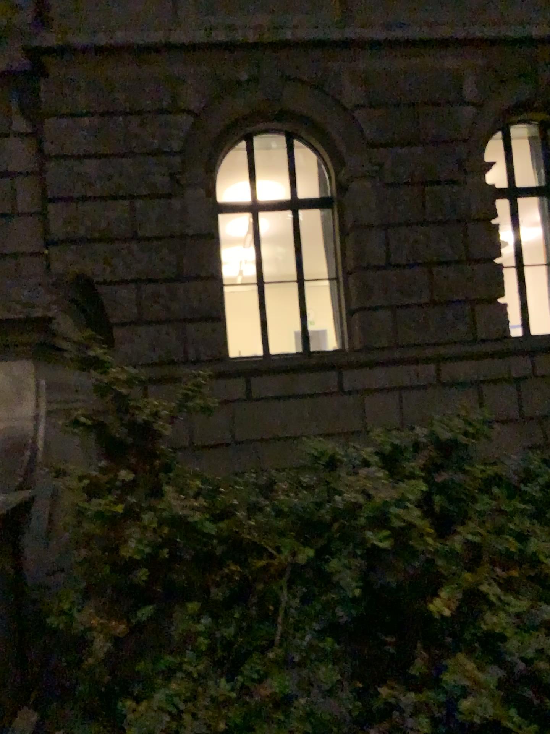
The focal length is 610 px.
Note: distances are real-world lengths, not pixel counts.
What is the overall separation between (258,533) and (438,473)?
61 centimetres

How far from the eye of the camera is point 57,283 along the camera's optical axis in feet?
11.4

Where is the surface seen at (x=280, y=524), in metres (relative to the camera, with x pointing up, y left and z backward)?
(-0.52, -0.02, -1.92)

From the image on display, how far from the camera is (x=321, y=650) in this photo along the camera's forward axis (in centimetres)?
169

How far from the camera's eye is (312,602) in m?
1.89

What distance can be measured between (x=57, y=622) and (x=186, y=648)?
48 centimetres

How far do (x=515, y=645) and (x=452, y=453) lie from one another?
1.53ft

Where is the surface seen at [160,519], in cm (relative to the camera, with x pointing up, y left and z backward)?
(-46, 33, -176)

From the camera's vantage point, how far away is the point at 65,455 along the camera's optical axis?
3.89m

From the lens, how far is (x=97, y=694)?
2424 millimetres

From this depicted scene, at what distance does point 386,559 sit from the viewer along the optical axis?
135 centimetres

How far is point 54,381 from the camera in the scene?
3.74 metres

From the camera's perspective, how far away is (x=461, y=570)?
4.71 feet

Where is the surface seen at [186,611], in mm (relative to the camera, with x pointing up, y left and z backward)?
(-758, 264, -1846)

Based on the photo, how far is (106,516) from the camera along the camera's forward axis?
1.74 metres
